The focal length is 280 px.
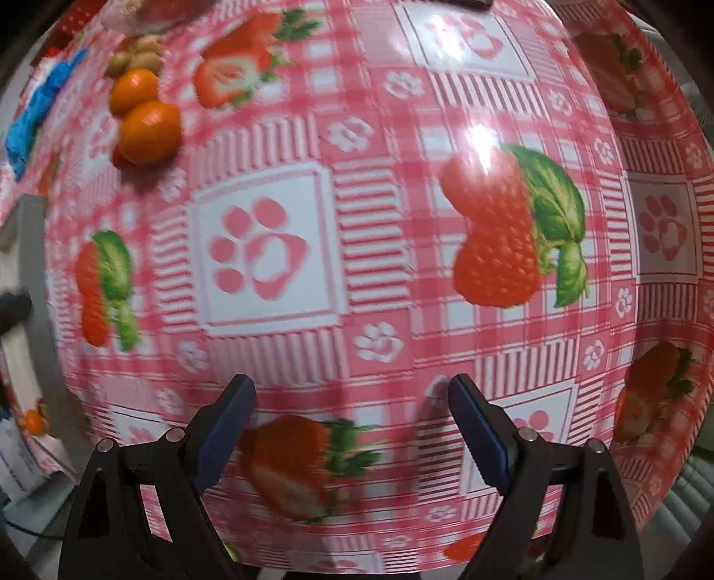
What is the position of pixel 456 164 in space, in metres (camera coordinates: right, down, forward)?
(0.048, -0.064, 0.106)

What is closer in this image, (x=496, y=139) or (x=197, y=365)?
(x=496, y=139)

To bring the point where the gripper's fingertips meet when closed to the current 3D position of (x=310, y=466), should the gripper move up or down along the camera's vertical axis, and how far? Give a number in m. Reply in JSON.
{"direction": "down", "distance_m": 0.052}

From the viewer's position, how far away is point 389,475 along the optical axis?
0.430 feet

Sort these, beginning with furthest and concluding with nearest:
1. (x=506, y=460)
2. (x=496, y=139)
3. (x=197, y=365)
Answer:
(x=197, y=365)
(x=496, y=139)
(x=506, y=460)

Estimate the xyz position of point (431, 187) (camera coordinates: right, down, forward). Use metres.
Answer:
(0.035, -0.052, 0.109)

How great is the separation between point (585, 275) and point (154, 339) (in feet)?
0.807

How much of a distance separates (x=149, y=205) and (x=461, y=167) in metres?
0.167

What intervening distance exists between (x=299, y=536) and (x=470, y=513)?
12.1cm

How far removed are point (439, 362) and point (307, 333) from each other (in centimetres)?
6.2

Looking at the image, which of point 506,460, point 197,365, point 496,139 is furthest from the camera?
point 197,365

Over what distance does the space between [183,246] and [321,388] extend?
100 mm

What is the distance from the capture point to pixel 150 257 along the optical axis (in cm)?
12.3

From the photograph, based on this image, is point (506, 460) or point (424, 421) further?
point (424, 421)

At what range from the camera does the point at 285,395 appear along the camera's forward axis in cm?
12.7

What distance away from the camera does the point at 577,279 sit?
0.357ft

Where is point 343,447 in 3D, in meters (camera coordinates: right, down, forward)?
(-0.004, 0.074, 0.129)

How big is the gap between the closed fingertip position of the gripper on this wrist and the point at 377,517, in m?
0.102

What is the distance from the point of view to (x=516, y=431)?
2.78 inches

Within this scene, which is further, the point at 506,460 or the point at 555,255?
the point at 555,255

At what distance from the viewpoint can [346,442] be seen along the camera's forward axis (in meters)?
0.128

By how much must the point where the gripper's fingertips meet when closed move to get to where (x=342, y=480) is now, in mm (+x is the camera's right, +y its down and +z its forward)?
(-5, 63, 3)

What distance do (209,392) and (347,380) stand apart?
0.078 meters

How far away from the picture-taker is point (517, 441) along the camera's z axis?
0.067 m

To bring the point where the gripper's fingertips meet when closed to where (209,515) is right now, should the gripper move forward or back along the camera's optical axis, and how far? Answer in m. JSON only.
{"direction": "forward", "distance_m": 0.021}

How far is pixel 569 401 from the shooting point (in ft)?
0.389

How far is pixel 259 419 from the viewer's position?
13.0 cm
